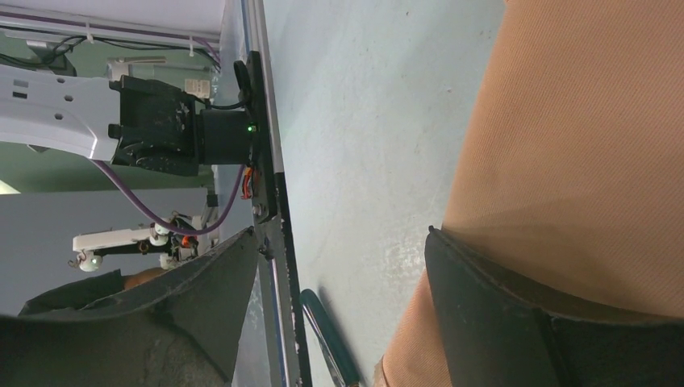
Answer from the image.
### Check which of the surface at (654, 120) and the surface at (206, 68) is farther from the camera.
the surface at (206, 68)

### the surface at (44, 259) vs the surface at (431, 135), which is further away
the surface at (44, 259)

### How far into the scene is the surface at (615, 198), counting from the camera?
8.8 cm

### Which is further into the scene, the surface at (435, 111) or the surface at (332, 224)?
the surface at (332, 224)

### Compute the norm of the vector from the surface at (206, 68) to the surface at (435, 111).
69.1 cm

